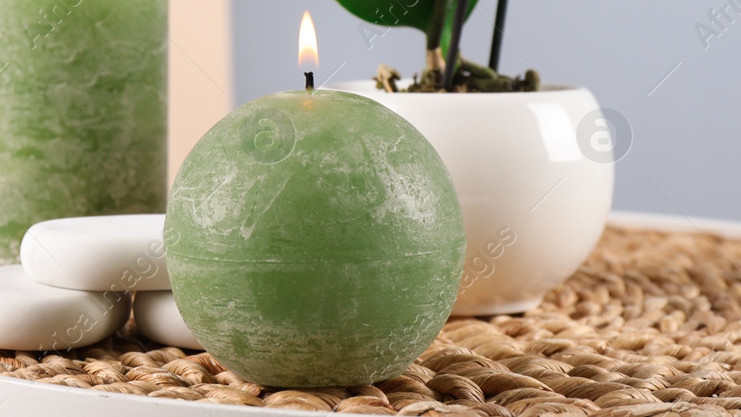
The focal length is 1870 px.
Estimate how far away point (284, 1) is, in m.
1.465
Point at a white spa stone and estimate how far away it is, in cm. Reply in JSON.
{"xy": [29, 313], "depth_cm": 66.2}
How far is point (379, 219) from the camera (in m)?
0.607
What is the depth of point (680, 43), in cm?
143.8
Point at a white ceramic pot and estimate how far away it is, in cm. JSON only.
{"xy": [517, 186], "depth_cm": 70.0}
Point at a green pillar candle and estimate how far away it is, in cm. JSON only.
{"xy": [56, 97], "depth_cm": 71.8}
